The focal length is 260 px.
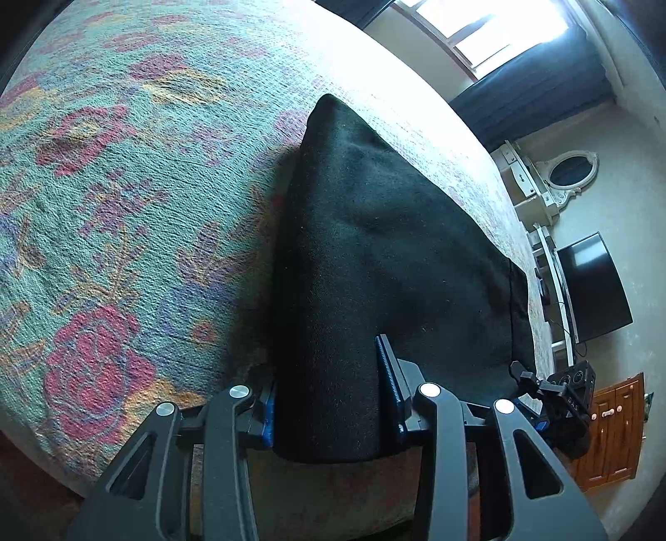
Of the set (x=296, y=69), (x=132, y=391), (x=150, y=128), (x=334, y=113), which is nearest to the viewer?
(x=132, y=391)

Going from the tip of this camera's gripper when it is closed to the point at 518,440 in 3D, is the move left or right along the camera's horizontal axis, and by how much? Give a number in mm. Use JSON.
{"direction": "right", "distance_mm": 56}

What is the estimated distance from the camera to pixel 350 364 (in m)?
0.095

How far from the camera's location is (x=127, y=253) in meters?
0.098

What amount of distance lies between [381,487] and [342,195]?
0.647ft

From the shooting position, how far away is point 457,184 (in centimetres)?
47.7

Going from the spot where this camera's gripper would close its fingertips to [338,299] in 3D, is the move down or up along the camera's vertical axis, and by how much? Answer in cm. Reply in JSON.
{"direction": "up", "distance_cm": 2.7}

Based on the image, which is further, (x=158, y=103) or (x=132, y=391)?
(x=158, y=103)

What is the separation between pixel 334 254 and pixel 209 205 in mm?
84

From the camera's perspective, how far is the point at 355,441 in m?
0.079

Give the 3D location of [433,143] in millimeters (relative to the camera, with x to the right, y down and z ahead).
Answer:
(231, -313, 495)

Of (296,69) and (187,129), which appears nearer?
(187,129)

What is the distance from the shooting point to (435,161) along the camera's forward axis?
44.1cm

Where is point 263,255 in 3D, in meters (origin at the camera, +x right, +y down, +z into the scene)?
(-0.041, -0.014, 0.148)

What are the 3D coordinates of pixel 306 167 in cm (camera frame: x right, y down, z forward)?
(-1.5, -6.5, 13.9)

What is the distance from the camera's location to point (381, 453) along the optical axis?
0.264ft

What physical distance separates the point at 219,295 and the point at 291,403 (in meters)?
0.070

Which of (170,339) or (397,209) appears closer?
(170,339)

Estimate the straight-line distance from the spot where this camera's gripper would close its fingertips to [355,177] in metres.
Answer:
0.107

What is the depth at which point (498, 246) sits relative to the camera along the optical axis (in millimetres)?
514

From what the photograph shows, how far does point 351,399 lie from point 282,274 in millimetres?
61

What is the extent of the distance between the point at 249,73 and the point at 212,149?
15.6 cm

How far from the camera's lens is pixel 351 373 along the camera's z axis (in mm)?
93

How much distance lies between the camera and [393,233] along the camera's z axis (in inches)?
6.33

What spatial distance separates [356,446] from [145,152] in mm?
197

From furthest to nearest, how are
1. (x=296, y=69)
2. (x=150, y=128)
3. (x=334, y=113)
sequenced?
(x=296, y=69) → (x=334, y=113) → (x=150, y=128)

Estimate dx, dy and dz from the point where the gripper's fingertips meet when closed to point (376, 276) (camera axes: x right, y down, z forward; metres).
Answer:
(0.024, -0.037, 0.007)
